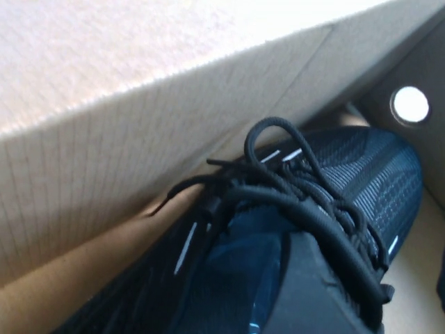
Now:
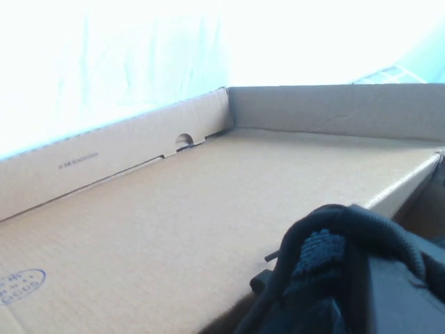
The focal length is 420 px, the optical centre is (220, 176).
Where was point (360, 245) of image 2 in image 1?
on the gripper
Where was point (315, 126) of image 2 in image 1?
out of view
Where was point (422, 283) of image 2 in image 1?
on the gripper
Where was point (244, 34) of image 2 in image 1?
out of view
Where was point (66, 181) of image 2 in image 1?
out of view
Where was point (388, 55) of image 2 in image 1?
out of view
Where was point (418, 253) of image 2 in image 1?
on the gripper
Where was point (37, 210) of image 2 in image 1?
out of view
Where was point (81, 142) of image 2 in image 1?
out of view
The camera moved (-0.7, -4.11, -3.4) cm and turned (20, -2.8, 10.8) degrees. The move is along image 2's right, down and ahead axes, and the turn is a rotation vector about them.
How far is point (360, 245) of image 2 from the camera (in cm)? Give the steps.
Match in image 1: it moves with the camera, so can't triangulate
Depth ~ 10.1 cm
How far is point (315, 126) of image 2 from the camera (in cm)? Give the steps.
Match in image 1: out of view, so can't triangulate
Depth ~ 36.5 cm
